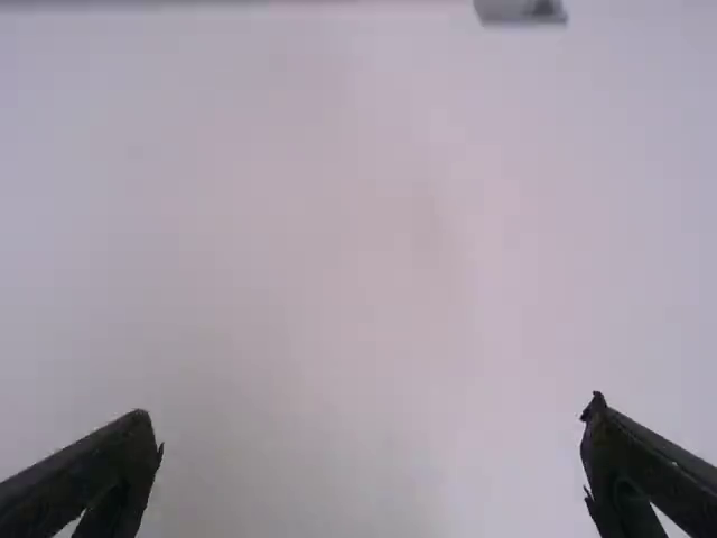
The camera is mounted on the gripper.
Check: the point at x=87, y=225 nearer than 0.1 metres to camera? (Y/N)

N

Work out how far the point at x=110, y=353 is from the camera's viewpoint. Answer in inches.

7.2 inches or so.

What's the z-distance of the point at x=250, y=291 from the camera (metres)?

Roughly 0.202 metres.

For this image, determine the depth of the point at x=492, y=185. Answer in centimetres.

It's roughly 24.2 centimetres from the lens.

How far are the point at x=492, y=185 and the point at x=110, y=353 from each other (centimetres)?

I'd say 20.5 centimetres.

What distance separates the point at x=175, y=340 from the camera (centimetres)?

Around 18.9 centimetres.

